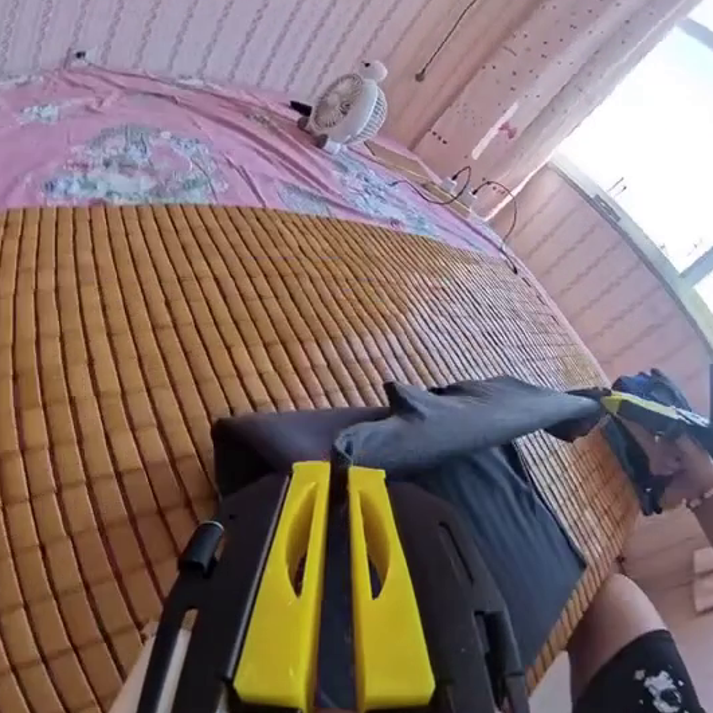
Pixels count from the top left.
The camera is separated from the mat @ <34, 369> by 27.4 cm.
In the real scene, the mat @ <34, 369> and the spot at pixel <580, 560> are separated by 74.5 cm, point to point.
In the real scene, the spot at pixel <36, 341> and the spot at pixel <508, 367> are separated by 75.9 cm, point to point.
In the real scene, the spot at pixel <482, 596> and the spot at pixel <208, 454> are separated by 29.2 cm, point to point.
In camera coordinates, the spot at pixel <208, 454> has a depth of 31.1 cm.
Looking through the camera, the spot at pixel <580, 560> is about 47.0 cm away.
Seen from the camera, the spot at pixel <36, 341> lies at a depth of 29.5 cm.
